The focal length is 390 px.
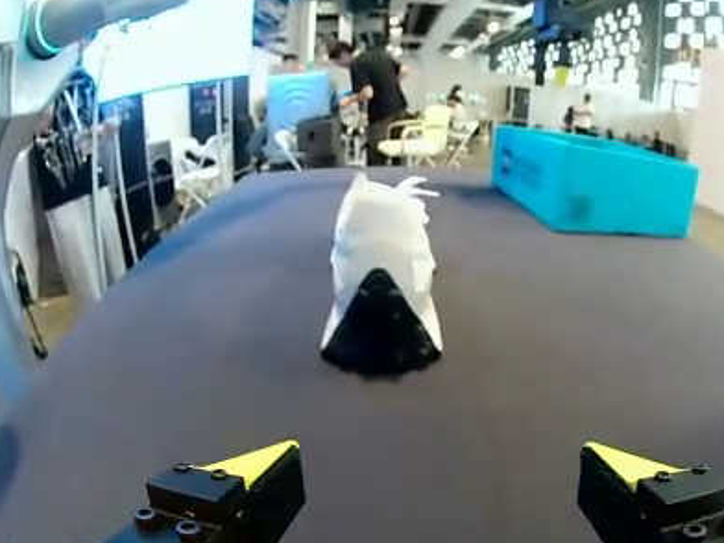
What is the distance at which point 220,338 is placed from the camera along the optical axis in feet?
1.078

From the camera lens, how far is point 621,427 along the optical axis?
19.6 centimetres

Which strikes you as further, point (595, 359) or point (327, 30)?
point (327, 30)

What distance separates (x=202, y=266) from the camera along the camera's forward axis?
1.583 feet

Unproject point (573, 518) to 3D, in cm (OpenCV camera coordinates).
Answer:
(10.3, 12.6, 14.7)

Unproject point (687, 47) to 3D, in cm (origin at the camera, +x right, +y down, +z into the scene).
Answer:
(449.2, -359.7, 351.3)

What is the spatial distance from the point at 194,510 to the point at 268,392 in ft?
0.653

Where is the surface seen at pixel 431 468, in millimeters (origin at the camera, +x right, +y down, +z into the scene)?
(35, 109, 194)

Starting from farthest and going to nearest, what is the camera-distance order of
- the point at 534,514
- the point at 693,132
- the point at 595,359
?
the point at 693,132 → the point at 595,359 → the point at 534,514

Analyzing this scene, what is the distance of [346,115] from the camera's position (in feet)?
10.826

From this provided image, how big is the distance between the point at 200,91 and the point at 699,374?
15.869ft

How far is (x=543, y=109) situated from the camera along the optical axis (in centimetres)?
642.0

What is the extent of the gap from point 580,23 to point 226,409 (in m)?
0.745

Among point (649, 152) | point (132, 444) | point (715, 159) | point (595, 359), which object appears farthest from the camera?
point (715, 159)

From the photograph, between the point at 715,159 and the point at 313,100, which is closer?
the point at 313,100

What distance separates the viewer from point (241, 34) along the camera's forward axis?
1861 mm

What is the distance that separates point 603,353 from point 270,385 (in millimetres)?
265

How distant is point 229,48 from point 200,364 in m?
2.169

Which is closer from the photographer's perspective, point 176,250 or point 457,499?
point 457,499

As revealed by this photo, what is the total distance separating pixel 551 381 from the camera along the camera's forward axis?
249 mm

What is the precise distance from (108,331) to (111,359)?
6.0 cm

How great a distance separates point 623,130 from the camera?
17.288 ft

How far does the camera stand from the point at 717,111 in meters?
3.289
